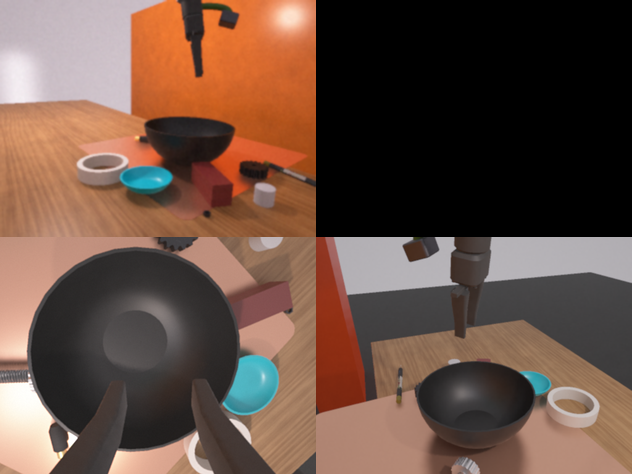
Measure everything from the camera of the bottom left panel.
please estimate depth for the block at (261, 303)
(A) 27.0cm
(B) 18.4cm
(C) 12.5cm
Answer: (A) 27.0cm
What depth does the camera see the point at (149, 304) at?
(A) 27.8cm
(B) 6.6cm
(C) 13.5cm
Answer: (A) 27.8cm
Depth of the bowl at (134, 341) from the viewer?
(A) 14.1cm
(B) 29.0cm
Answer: (B) 29.0cm
